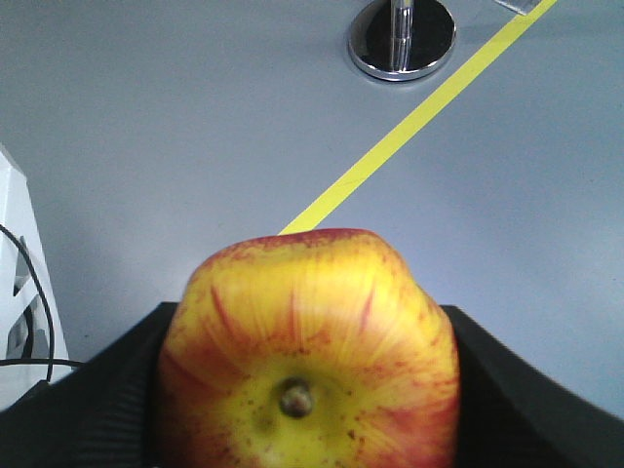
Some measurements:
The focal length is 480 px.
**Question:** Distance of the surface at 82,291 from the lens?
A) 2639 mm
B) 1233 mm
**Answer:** B)

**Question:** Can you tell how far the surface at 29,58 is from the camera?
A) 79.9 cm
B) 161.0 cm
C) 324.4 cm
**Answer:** B)

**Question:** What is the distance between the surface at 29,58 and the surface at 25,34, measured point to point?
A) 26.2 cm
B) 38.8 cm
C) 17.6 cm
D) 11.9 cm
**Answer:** D)

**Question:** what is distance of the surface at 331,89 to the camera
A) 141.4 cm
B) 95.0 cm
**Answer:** A)

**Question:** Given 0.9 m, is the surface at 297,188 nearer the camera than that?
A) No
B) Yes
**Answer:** A)

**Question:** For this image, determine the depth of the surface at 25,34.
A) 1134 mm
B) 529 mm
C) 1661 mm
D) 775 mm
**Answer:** C)

